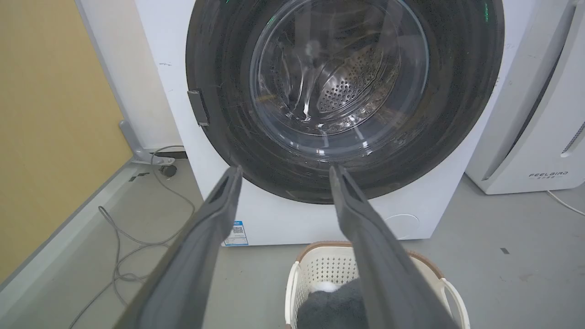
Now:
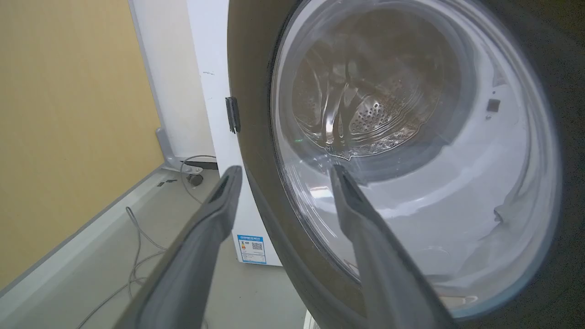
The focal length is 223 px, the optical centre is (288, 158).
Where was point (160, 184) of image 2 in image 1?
[131, 179]
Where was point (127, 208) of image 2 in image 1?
[99, 207]
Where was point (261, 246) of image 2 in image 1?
[242, 230]
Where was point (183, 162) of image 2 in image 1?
[153, 154]
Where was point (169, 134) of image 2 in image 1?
[134, 126]
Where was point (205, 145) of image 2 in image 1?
[173, 135]
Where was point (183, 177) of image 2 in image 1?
[155, 169]
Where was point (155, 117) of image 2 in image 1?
[115, 110]
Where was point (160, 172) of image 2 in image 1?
[130, 167]
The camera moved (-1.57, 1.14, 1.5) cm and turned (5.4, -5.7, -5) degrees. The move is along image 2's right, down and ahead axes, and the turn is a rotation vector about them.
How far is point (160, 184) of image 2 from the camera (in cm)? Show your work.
Match in image 1: (131, 179)
Lens distortion: small
With the camera's turn undone = (131, 179) rotated by (-5.4, 5.7, 5) degrees = (159, 186)
Parallax in y = 186 - 184 = 2 px, too small to triangulate
Depth ≈ 106.2 cm
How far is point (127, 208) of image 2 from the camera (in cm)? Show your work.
Match in image 1: (99, 207)
Lens distortion: small
With the camera's turn undone = (99, 207) rotated by (-5.4, 5.7, 5) degrees = (127, 210)
Parallax in y = 210 - 208 = 2 px, too small to triangulate
Depth ≈ 88.9 cm
